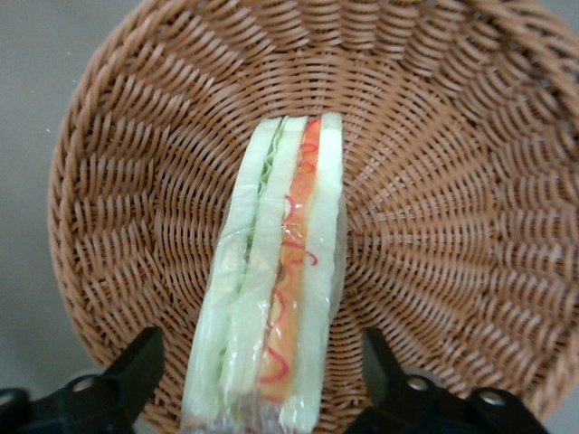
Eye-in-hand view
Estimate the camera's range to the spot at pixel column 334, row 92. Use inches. 7.9in
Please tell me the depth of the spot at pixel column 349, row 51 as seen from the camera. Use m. 0.198m
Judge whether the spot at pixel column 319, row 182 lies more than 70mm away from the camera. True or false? true
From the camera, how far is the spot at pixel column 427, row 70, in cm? 19.1cm
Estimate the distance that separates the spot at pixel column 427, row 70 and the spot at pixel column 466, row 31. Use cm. 3.0cm
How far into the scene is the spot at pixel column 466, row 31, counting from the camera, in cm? 16.2cm
